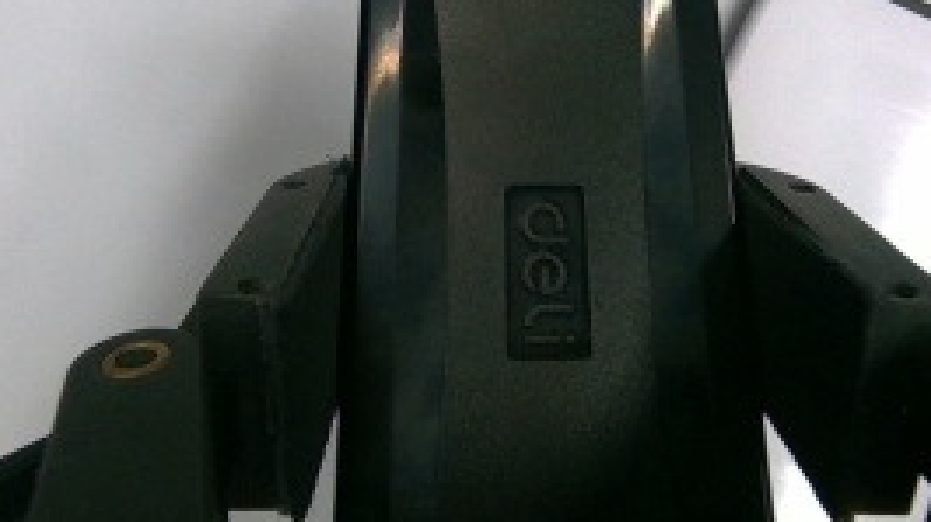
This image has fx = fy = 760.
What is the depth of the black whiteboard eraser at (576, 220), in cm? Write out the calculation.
True span ≈ 4.2 cm
Edge pixels: (355, 220), (733, 220)
Apparent span = 733 − 355 = 378 px
Distance = focal length × true span / apparent span = 760 × 4.2 / 378 = 8.4 cm
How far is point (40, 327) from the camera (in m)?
0.167
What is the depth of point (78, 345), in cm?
16.6
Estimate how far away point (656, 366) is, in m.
0.079
